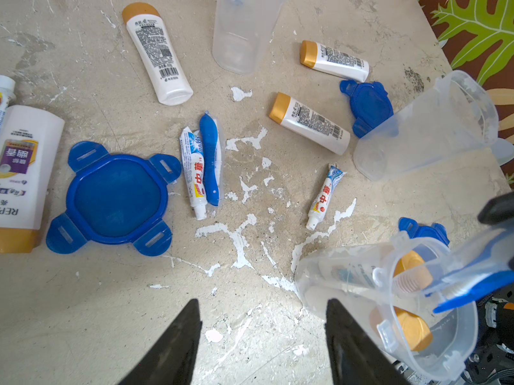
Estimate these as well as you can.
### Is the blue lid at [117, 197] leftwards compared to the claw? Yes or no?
Yes.

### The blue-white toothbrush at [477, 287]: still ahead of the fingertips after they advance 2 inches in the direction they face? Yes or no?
No.

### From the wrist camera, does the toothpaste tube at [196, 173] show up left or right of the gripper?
I'm going with left.

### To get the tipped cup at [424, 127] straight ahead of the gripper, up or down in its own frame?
It's up in the gripper's frame.

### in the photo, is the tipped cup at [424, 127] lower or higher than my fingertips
The tipped cup at [424, 127] is higher in the photo.

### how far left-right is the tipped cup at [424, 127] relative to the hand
6.8 inches to the right, approximately.

